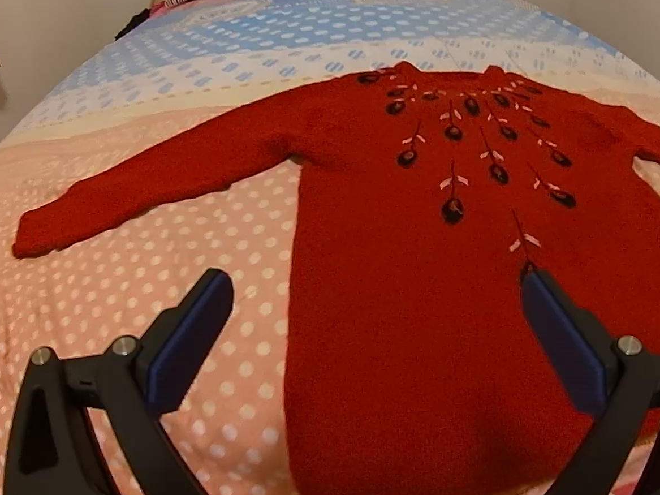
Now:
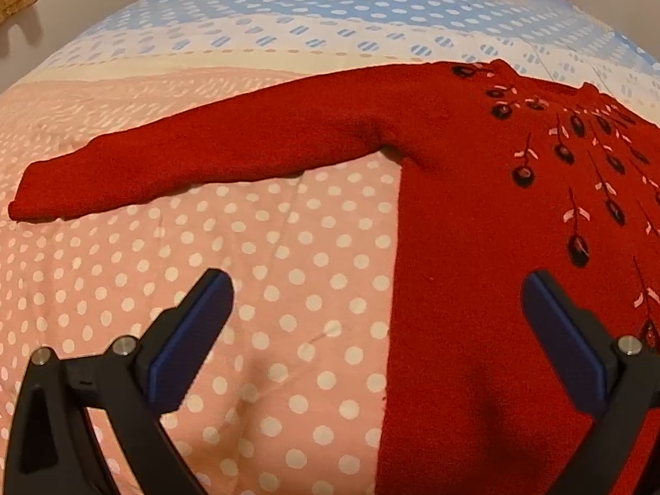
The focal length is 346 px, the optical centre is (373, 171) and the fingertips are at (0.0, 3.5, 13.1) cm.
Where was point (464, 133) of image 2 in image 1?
[358, 132]
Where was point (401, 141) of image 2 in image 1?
[305, 148]
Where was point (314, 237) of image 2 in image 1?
[238, 230]
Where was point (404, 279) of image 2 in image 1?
[300, 251]
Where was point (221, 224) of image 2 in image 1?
[173, 231]
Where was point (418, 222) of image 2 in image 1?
[313, 209]
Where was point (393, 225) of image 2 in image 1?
[294, 213]
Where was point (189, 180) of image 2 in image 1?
[148, 204]
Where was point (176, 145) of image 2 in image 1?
[136, 179]
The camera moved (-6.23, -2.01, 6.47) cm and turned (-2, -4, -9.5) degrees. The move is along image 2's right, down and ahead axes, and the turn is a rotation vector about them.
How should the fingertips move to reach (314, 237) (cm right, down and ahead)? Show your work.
Match in image 1: (238, 230)
Lens distortion: too large to triangulate
Depth by eye ≈ 21.3 cm
Right of the camera = (x - centre x) × depth / focal length = (314 - 373) × 21.3 / 346 = -3.6 cm
Down from the camera = (y - centre y) × depth / focal length = (237 - 171) × 21.3 / 346 = 4.1 cm
Offset = (right, down, depth) - fingertips = (-3.6, 4.1, 21.3) - (0.0, 3.5, 13.1) = (-3.6, 0.6, 8.2) cm
Would closing now pinch that exact spot? no
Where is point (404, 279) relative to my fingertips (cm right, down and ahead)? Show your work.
Match in image 1: (300, 251)
Lens distortion: small
Without the rotation = (300, 251) rotated by (2, 4, 9.5) degrees = (314, 227)
Shift in x = 314 - 404 = -90 px
Pixels from centre = 314 - 373 = -59 px
Depth = (focal length × move right - pixels from centre × move ahead) / shift = (346 × (-6.23) - (-59) × 6.47) / (-90) = (-2155.58 - (-381.73)) / (-90) = -1773.85 / (-90) = 19.7 cm
Right of the camera ≈ 1.8 cm
Down from the camera ≈ 6.4 cm
Offset = (right, down, depth) - fingertips = (1.8, 6.4, 19.7) - (0.0, 3.5, 13.1) = (1.8, 2.9, 6.6) cm
Would closing now pinch that exact spot? no
